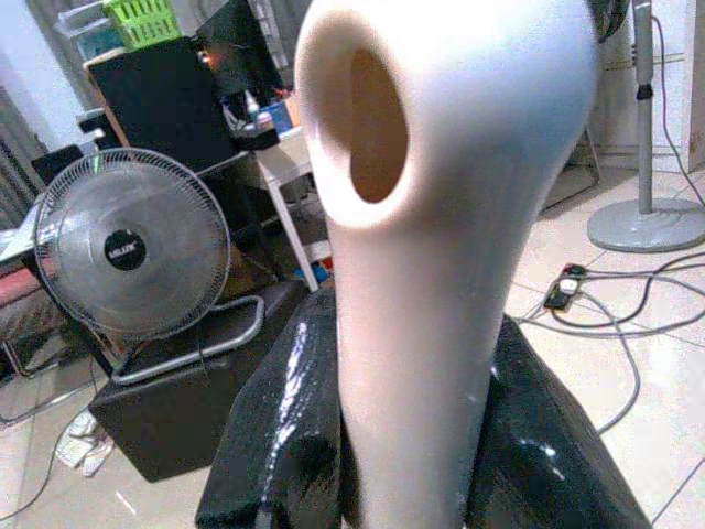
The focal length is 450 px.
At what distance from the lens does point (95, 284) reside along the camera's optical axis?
1064mm

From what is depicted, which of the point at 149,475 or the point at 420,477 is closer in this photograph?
the point at 420,477

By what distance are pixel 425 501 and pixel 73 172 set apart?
48.69 inches

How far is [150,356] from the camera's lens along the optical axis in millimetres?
1193

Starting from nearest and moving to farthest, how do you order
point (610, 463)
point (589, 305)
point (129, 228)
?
point (610, 463) → point (129, 228) → point (589, 305)

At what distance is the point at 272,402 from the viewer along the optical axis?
61mm

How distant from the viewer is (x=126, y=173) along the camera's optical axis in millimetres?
1062

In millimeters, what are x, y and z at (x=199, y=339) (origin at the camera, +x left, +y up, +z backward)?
(403, -198, -1173)

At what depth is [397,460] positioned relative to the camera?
6.0 cm

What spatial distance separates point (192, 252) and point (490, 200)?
1.108 meters

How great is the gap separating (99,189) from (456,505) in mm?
1194

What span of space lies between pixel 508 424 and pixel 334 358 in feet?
0.085

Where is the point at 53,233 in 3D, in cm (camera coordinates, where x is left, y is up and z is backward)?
(72.2, 7.6, -107.1)

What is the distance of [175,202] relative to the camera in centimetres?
106.7

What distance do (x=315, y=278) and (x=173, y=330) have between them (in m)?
0.614

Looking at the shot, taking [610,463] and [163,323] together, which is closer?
[610,463]

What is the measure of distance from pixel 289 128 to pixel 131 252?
650 millimetres

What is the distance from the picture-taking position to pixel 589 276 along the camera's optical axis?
1.422 metres

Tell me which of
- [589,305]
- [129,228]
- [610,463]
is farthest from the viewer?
[589,305]

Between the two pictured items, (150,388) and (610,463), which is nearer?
(610,463)

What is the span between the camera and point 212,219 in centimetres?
108.3

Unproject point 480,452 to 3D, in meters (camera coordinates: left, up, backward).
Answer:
(-0.018, -0.027, -0.064)

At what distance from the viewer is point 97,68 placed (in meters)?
1.099
